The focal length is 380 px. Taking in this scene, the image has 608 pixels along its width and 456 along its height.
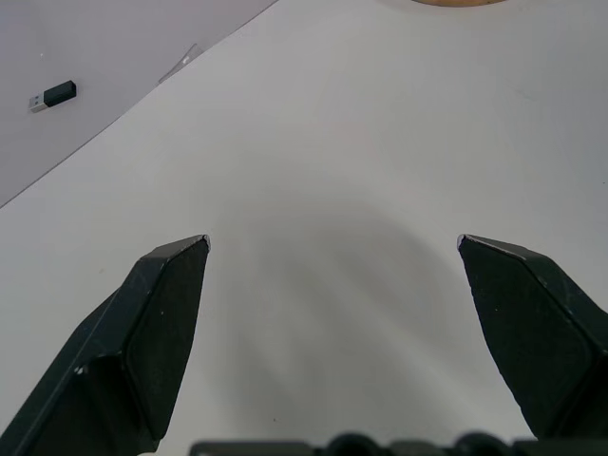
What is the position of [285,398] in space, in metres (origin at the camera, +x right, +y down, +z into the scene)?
(-0.006, 0.059, 0.129)

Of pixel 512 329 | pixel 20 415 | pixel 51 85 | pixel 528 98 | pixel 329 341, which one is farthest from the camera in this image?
pixel 51 85

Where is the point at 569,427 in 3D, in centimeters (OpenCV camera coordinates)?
(4.6, 3.4, 6.3)

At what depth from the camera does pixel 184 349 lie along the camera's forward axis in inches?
3.22

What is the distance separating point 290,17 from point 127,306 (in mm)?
228

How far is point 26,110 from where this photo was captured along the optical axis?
24.2 cm

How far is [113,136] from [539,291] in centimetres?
22.6

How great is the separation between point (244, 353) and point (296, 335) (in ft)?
0.066

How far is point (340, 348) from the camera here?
5.31 inches

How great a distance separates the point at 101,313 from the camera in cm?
6.4

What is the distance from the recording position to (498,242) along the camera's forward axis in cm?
9.3

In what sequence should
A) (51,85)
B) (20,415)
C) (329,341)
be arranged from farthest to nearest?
(51,85) > (329,341) > (20,415)

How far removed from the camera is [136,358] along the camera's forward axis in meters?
0.061

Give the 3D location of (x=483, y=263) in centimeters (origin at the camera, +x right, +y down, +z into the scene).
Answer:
(4.5, 0.8, 9.2)

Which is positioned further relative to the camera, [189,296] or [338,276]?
[338,276]

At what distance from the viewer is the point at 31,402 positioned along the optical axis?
0.054 m

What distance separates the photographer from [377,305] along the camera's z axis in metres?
0.138

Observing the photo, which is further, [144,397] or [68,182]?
[68,182]

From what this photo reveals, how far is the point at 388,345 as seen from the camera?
13.1 cm

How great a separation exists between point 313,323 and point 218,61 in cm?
17.6

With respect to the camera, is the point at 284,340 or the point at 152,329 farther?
the point at 284,340

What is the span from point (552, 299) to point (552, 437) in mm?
25

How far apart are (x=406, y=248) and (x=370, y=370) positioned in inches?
1.88
